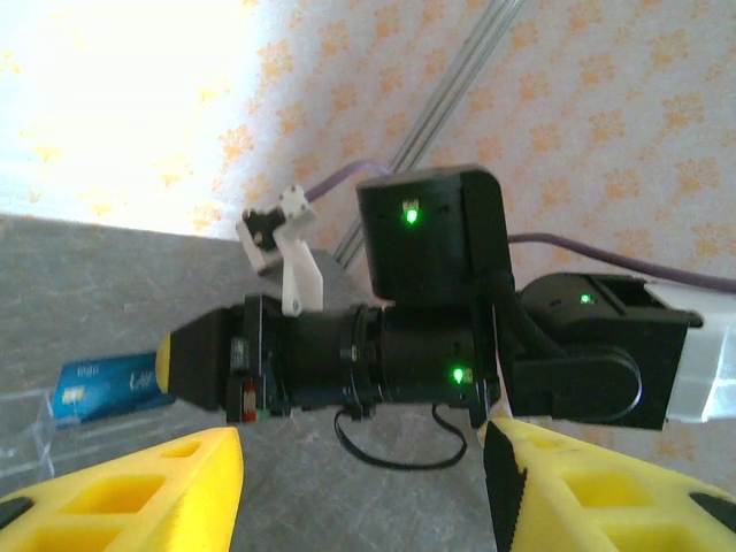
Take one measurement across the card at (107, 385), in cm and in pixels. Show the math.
Real span ≈ 3.9 cm
Edge pixels: (101, 358), (114, 416)
Apparent span = √((114 − 101)² + (416 − 358)²) = 59 px
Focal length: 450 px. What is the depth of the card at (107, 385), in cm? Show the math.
Distance from the camera = focal length × real span ÷ apparent span = 450 × 3.9 ÷ 59 = 29.7 cm
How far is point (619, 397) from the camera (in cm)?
19.4
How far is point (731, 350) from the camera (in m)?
0.196
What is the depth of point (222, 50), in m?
0.547
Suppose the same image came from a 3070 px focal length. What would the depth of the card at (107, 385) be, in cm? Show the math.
Distance from the camera = focal length × real span ÷ apparent span = 3070 × 3.9 ÷ 59 = 202.9 cm
